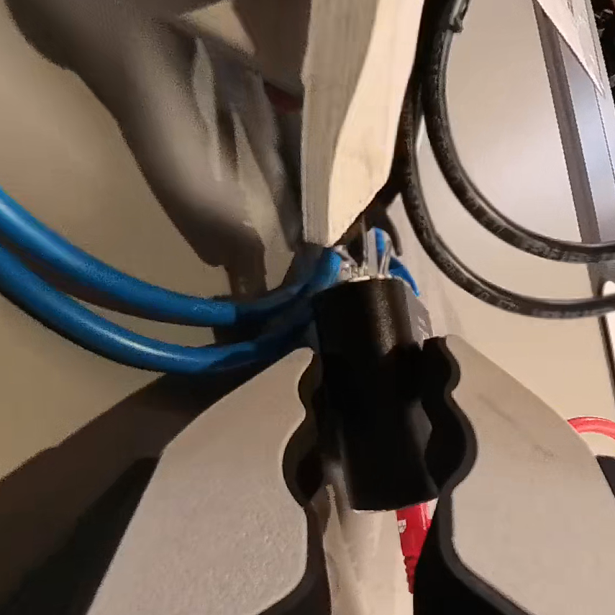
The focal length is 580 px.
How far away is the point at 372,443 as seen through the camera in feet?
0.40

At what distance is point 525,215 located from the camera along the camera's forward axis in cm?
33.6

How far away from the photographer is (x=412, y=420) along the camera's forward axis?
124 mm

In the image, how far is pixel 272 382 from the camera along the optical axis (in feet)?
0.37

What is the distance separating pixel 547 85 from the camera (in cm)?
43.7

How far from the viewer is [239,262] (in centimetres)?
16.9

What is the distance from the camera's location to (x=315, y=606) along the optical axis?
2.74 inches

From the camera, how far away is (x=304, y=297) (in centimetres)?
16.6
